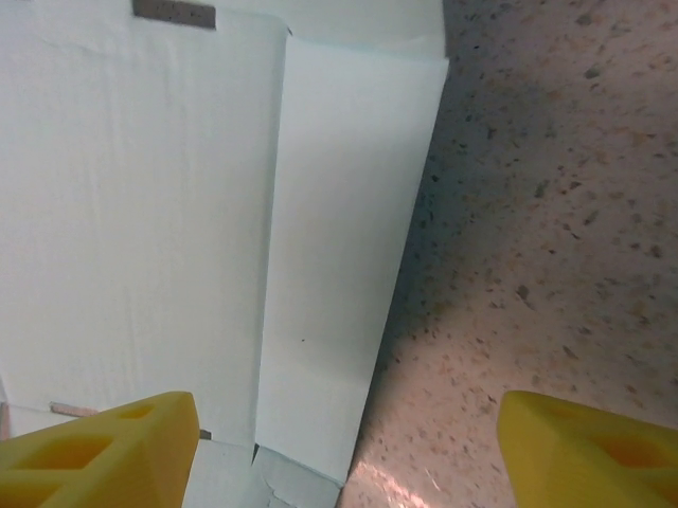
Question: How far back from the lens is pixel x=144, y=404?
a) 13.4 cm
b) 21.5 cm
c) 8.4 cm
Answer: c

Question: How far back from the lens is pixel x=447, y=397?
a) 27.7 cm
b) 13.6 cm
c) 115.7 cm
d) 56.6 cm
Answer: b

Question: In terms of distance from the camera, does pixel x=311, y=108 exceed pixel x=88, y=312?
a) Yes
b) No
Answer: b

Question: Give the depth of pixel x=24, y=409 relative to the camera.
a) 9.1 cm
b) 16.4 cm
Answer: b

